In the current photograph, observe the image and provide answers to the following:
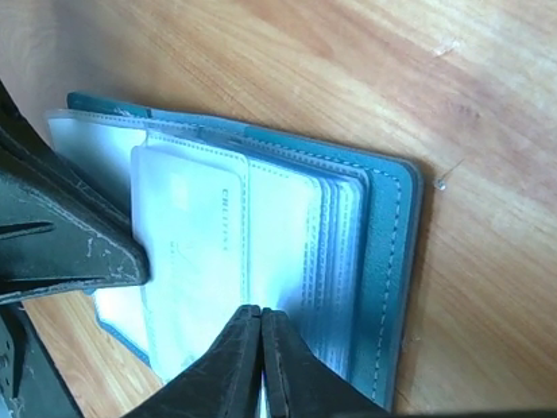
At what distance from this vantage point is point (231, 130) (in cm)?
17.0

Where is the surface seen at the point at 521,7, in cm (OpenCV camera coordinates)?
(4.3, -3.5, 10.5)

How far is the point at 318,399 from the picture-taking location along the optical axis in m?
0.08

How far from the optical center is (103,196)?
0.21 m

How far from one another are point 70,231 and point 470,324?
13.2 cm

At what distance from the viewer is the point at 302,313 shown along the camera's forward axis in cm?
14.5

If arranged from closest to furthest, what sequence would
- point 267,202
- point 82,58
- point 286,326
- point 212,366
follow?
point 212,366
point 286,326
point 267,202
point 82,58

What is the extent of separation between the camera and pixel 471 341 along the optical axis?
122mm

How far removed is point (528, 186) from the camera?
10.8 centimetres

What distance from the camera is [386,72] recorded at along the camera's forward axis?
0.422ft

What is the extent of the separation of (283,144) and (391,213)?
0.128 feet

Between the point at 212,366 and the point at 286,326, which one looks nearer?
the point at 212,366

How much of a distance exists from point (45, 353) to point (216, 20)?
0.27 meters

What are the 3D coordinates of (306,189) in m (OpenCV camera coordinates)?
(0.007, -0.004, 0.136)

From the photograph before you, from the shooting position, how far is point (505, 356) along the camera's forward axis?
0.383 ft

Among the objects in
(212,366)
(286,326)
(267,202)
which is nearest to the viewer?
(212,366)

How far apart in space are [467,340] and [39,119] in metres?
0.25

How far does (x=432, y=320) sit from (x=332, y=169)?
0.04m

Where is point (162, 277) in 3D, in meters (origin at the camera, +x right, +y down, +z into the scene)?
(-0.038, 0.022, 0.189)

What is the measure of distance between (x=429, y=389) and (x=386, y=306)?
2.2 cm

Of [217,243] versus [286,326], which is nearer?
[286,326]

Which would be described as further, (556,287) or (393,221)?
(393,221)

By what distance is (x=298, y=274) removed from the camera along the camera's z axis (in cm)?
14.4
